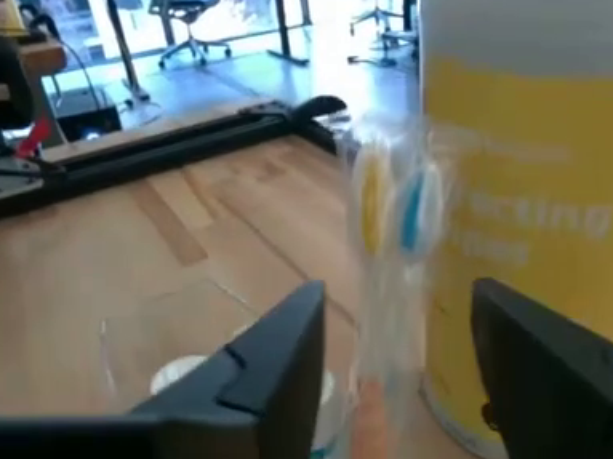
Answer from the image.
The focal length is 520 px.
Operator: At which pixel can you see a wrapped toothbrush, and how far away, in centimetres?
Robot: 392,256, 13.9 cm
